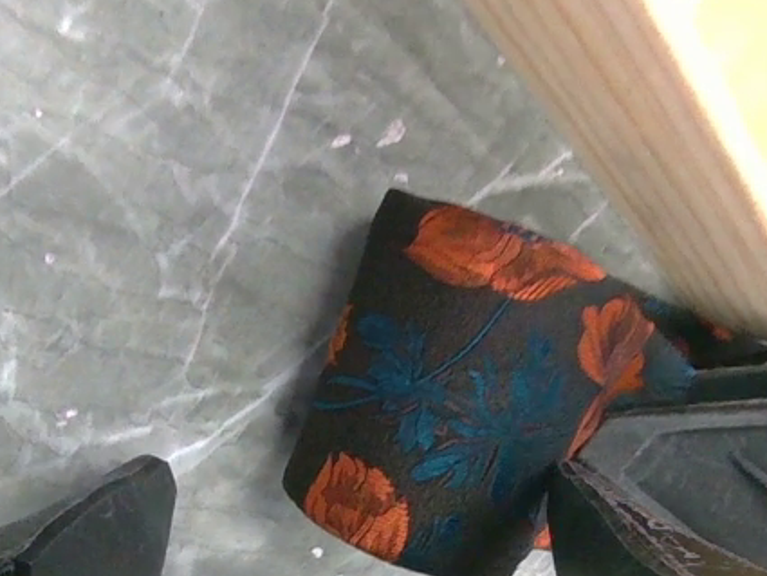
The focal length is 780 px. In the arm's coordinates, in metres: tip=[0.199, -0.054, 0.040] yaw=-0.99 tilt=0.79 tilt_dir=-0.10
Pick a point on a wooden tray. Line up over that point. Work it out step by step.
Wooden tray: pixel (708, 147)
Where the gripper would land: (355, 475)
Gap right in the image ~ 0.079 m
Gap up in the image ~ 0.060 m
Image right, in the arm's axes = (cos(yaw), sin(yaw)) = (cos(-0.99), sin(-0.99)) = (0.549, -0.836)
Image up, in the arm's axes = (-sin(yaw), cos(yaw)) = (0.836, 0.549)
Move = gap right * image right + gap up * image up = 0.079 * (0.549, -0.836) + 0.060 * (0.836, 0.549) = (0.094, -0.033) m
Goal = tip + move = (0.199, -0.054) + (0.094, -0.033) = (0.293, -0.087) m
Distance to move = sqrt(0.094**2 + (-0.033)**2) = 0.100 m
Lined up already (within 0.02 m)? 0.100 >= 0.02, so no
